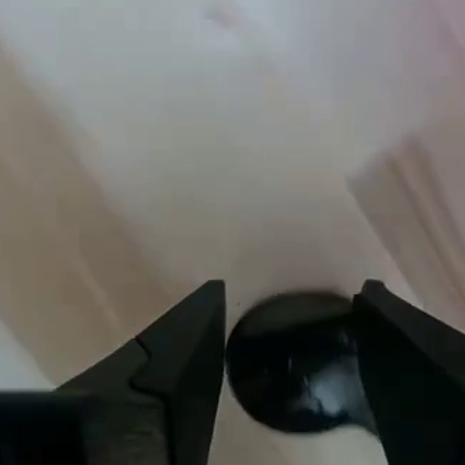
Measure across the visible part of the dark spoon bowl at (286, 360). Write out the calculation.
True size ~ 3.6 cm
Edges: (280, 295), (308, 433)
Size in the image = sqrt((308 - 280)**2 + (433 - 295)**2) = 141 px
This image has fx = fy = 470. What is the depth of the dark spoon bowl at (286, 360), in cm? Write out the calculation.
Depth = focal length * true size / size in the image = 470 * 3.6 / 141 = 12.0 cm
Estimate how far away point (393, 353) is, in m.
0.08
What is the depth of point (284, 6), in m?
0.12
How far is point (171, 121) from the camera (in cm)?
12.1
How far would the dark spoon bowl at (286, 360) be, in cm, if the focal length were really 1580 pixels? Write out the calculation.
Depth = focal length * true size / size in the image = 1580 * 3.6 / 141 = 40.3 cm
